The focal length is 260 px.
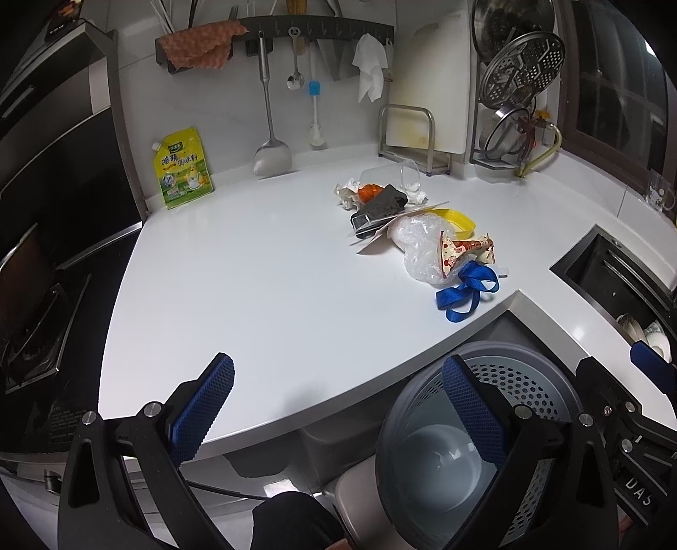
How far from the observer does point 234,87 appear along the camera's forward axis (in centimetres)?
44.4

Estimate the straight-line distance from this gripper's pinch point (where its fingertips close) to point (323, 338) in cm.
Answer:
9.9

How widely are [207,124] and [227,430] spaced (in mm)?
621

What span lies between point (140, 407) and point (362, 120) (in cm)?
78.8

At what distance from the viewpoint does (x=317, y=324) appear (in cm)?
24.0

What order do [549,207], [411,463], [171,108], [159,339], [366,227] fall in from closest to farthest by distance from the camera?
[159,339] < [366,227] < [411,463] < [171,108] < [549,207]

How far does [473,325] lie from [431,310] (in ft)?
0.169

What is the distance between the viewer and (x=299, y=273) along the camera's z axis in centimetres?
30.0

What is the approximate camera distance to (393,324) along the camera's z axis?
236 mm

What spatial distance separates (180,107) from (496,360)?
0.774 m

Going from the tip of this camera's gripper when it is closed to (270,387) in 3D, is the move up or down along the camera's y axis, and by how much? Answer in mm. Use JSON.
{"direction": "down", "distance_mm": 48}

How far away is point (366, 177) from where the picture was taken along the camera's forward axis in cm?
43.4

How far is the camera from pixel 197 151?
1.613 ft

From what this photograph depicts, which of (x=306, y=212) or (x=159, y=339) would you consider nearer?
(x=159, y=339)

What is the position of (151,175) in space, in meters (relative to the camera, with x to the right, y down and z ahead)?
(-0.454, -0.262, 0.468)

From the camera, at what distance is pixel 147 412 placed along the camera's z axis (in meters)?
0.061

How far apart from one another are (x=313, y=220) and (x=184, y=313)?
0.239 meters

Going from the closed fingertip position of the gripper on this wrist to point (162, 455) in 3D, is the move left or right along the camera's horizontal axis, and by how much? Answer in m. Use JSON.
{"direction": "left", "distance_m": 0.046}

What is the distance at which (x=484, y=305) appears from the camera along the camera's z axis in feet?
0.813

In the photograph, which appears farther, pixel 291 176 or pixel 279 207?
pixel 291 176

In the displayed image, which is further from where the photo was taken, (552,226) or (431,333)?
(552,226)

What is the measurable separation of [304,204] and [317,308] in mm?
262

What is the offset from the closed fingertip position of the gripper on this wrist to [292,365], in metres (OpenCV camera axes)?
(-0.039, 0.034, 0.075)

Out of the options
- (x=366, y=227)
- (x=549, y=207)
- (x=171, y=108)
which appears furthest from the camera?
(x=549, y=207)

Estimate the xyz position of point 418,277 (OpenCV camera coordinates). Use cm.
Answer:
(8.9, -0.6, 28.1)

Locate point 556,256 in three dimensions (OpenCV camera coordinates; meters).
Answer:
(0.360, -0.045, 0.315)

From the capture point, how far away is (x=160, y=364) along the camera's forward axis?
201 mm
